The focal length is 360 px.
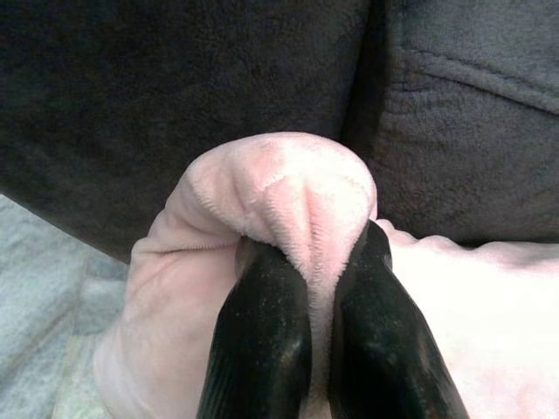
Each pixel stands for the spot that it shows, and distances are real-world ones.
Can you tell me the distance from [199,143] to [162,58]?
48mm

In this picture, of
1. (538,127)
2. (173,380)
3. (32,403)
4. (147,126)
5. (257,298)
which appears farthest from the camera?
(32,403)

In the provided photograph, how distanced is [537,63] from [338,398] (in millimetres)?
122

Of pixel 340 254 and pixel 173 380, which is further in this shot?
pixel 173 380

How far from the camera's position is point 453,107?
0.13 m

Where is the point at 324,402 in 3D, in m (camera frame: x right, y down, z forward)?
(0.008, 0.039, 0.069)

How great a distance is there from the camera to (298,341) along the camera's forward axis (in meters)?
0.06

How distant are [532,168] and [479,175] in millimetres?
22

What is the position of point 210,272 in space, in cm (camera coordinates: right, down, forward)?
(-2.4, 2.2, 11.6)

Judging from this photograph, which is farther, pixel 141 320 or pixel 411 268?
pixel 411 268

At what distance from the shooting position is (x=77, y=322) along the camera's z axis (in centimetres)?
46.2

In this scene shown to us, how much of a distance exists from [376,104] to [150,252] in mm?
101

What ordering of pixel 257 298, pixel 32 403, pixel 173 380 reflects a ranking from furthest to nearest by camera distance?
pixel 32 403
pixel 173 380
pixel 257 298

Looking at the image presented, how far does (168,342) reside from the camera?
0.11 metres

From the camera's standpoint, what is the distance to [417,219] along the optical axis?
173 mm

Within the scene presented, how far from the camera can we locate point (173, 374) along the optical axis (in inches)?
4.44

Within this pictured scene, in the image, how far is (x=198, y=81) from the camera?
13.8 cm

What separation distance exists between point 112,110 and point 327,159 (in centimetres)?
11.7

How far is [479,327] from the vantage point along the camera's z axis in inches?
4.67

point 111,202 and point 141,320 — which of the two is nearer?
point 141,320

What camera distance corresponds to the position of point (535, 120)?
130 mm

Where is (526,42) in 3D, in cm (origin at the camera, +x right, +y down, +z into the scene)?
(7.8, -5.2, 11.2)

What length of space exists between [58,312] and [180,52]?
47.4cm
